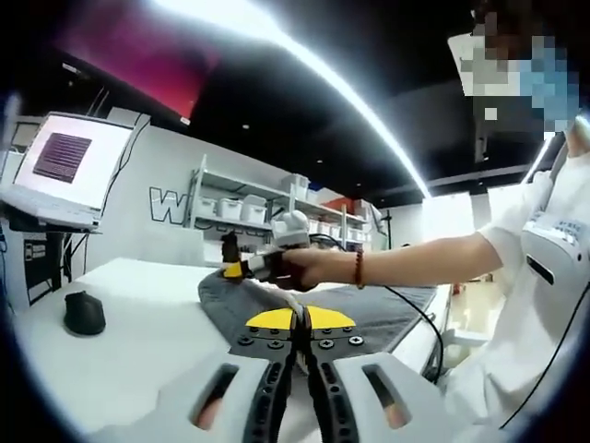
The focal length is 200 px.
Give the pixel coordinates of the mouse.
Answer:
(84,313)

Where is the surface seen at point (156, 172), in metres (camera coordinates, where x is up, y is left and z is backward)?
(0.682, 1.983, -2.136)

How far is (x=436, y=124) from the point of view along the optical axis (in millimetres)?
2133

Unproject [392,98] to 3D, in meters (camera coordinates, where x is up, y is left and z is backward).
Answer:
(1.557, -1.195, -1.907)

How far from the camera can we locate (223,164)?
297.8 cm

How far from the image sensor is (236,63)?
1510mm

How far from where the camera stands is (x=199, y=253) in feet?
3.867

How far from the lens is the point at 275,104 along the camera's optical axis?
221.6cm

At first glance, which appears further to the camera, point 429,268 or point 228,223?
point 228,223

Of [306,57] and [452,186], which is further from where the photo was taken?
[452,186]

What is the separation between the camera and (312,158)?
11.397ft

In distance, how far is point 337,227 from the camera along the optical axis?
4.057 meters

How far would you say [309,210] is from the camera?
378.3 centimetres

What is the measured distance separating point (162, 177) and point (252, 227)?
1.514m

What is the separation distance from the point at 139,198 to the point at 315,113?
2.658 meters

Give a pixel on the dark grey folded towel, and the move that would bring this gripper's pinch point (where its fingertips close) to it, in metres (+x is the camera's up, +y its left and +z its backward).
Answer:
(369,309), offset (-0.129, -0.147, -0.224)

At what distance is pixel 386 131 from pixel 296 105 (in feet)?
4.233

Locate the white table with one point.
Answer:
(138, 341)

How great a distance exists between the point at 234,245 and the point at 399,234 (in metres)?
4.383

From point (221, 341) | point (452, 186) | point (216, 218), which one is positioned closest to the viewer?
point (221, 341)
